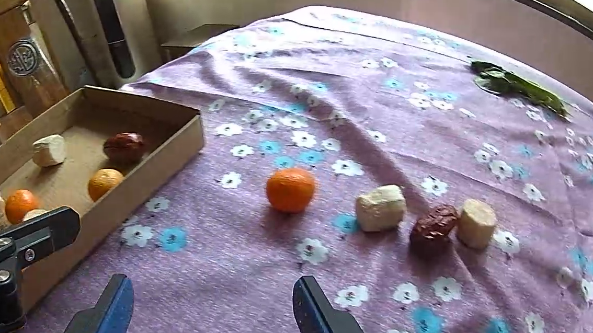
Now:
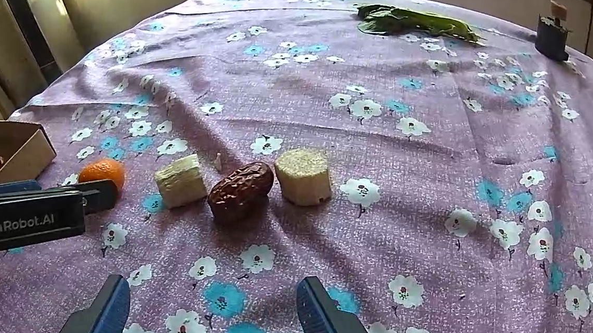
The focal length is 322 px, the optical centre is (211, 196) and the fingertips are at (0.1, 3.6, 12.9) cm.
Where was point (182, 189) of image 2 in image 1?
[387, 217]
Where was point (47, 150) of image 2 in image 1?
[199, 140]
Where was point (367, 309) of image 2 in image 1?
out of view
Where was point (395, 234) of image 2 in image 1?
[528, 280]
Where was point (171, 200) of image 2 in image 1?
[374, 225]
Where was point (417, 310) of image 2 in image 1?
out of view
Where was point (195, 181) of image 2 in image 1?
[398, 212]
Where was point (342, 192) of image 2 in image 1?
[495, 241]
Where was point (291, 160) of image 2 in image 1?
[474, 210]
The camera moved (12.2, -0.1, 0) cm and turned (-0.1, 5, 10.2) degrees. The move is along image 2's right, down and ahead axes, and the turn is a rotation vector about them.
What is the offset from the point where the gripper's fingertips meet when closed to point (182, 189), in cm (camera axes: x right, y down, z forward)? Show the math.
Same point in image 1: (387, 217)
Lens distortion: too large to triangulate
Depth by eye ≈ 20.7 cm
Right of the camera = (x - centre x) * depth / focal length = (182 - 211) * 20.7 / 322 = -1.9 cm
Down from the camera = (y - centre y) * depth / focal length = (189 - 196) * 20.7 / 322 = -0.5 cm
Offset = (right, down, depth) - fingertips = (-1.9, -0.5, 20.7) - (0.1, 3.6, 12.9) = (-2.0, -4.1, 7.8) cm
Between the fingers? no
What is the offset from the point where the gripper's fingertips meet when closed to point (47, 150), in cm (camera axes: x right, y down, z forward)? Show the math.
Same point in image 1: (199, 140)
Lens distortion: too large to triangulate
Depth by eye ≈ 29.8 cm
Right of the camera ≈ -16.8 cm
Down from the camera ≈ -4.7 cm
Offset = (right, down, depth) - fingertips = (-16.8, -4.7, 29.8) - (0.1, 3.6, 12.9) = (-16.9, -8.3, 16.9) cm
Between the fingers? no
